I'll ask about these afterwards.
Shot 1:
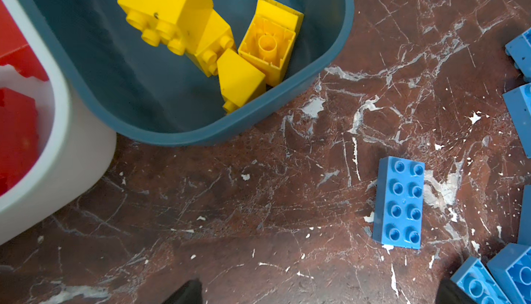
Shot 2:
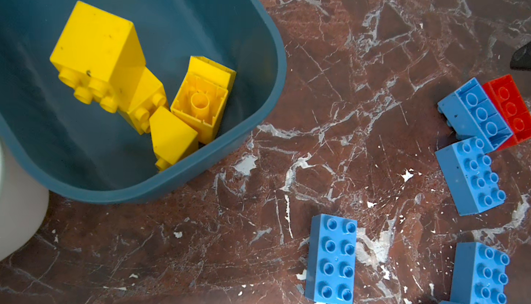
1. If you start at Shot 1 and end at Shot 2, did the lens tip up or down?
Up
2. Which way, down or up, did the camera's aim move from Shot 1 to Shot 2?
Up
